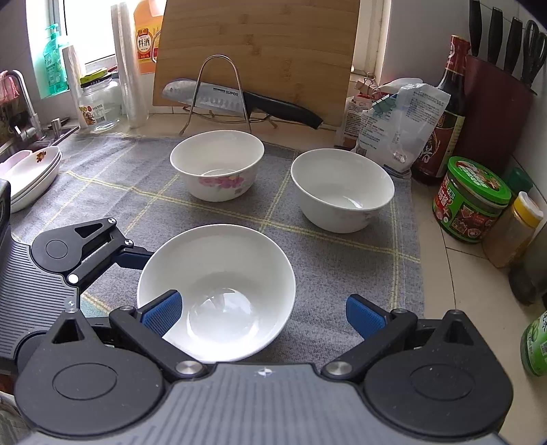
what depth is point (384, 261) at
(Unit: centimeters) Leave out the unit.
24.4
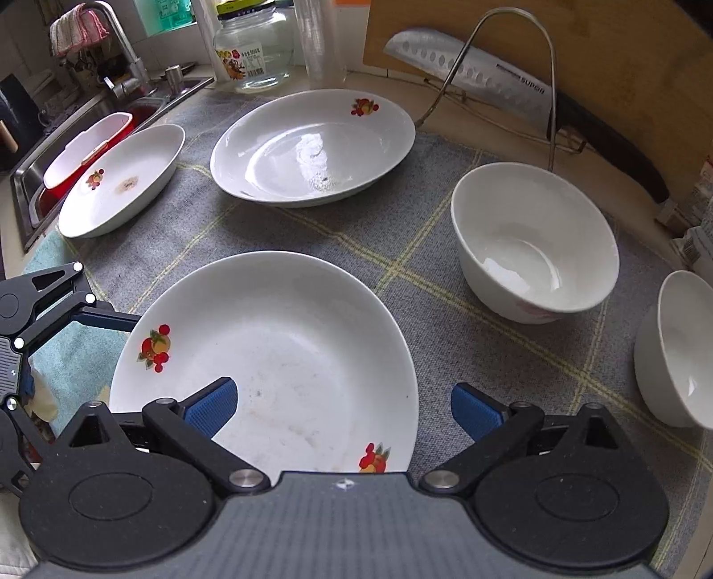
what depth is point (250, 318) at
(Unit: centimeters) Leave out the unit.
20.9
